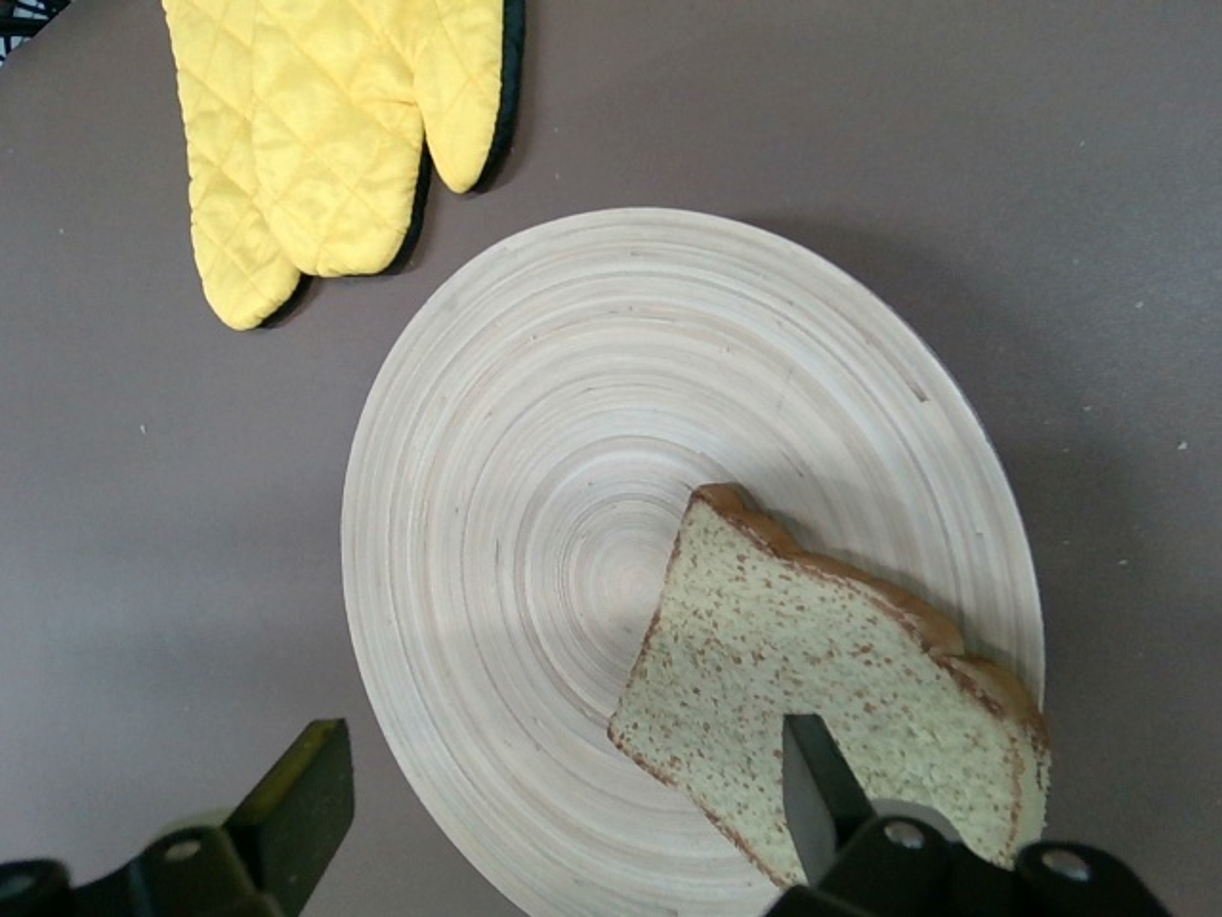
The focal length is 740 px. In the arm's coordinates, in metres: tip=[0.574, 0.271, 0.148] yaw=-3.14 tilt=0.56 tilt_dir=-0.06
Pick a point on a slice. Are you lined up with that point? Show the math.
Slice: pixel (766, 631)
Where the gripper would land: (757, 603)
Error right in the picture: about 0.003 m
Error up in the picture: about -0.010 m
Picture right, in the arm's axes = (cos(yaw), sin(yaw)) = (cos(-3.14), sin(-3.14)) = (-1.000, -0.002)
Picture up, in the arm's axes = (-sin(yaw), cos(yaw)) = (0.002, -1.000)
Move = error right * picture right + error up * picture up = 0.003 * (-1.000, -0.002) + (-0.010) * (0.002, -1.000) = (-0.003, 0.010) m
New position = tip + move = (0.574, 0.271) + (-0.003, 0.010) = (0.571, 0.281) m
Distance to move = sqrt((-0.003)^2 + 0.010^2) = 0.010 m
Lined up (within 0.02 m)? 0.010 < 0.02, so yes
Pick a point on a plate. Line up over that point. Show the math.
Plate: pixel (617, 362)
Where the gripper would land: (757, 603)
Error right in the picture: about -0.062 m
Error up in the picture: about 0.087 m
Picture right, in the arm's axes = (cos(yaw), sin(yaw)) = (cos(-3.14), sin(-3.14)) = (-1.000, -0.002)
Picture up, in the arm's axes = (-sin(yaw), cos(yaw)) = (0.002, -1.000)
Move = error right * picture right + error up * picture up = -0.062 * (-1.000, -0.002) + 0.087 * (0.002, -1.000) = (0.062, -0.087) m
New position = tip + move = (0.574, 0.271) + (0.062, -0.087) = (0.636, 0.184) m
Distance to move = sqrt(0.062^2 + (-0.087)^2) = 0.107 m
Lined up before moving (within 0.02 m)? 0.107 >= 0.02, so no
